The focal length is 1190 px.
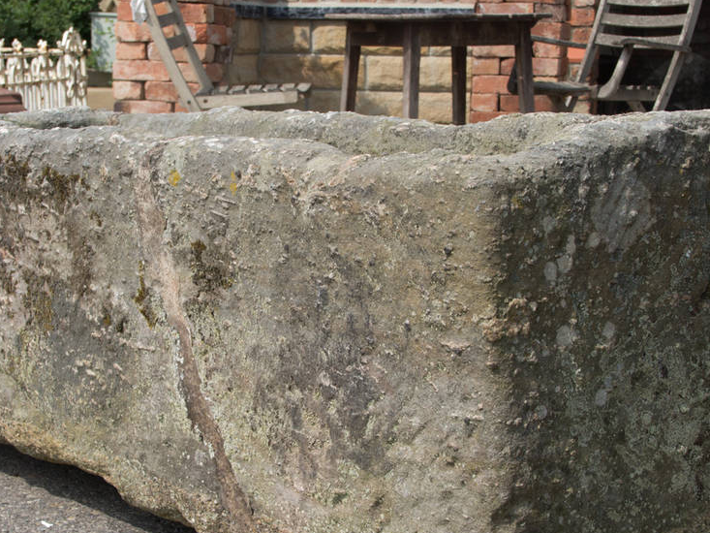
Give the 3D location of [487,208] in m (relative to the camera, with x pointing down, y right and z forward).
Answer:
(-0.08, 0.17, 1.57)

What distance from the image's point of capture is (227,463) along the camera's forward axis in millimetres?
2020

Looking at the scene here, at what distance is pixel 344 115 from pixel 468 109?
4618 mm

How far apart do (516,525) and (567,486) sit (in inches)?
3.9

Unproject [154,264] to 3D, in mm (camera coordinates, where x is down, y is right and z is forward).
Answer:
(-4, -349, 2070)

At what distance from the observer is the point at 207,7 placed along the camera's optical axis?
254 inches

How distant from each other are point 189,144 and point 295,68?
5574 mm

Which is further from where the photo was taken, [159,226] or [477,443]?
[159,226]

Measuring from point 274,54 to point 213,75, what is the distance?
0.97 m

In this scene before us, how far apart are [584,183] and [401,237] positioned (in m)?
0.26

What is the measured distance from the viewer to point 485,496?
1.66m

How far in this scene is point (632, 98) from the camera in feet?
22.8

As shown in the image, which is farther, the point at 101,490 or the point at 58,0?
the point at 58,0

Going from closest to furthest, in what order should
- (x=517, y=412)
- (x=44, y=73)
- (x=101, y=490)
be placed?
1. (x=517, y=412)
2. (x=101, y=490)
3. (x=44, y=73)

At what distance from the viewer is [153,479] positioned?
2.16m

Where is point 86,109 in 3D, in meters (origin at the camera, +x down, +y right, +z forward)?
(-0.40, -0.68, 2.99)

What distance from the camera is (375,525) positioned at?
70.7 inches

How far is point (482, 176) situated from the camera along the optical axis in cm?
158

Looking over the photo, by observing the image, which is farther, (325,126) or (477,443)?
(325,126)

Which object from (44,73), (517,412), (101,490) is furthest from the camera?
(44,73)

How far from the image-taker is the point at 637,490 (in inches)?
71.5

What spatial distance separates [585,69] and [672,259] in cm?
546

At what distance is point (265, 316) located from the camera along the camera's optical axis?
1894mm
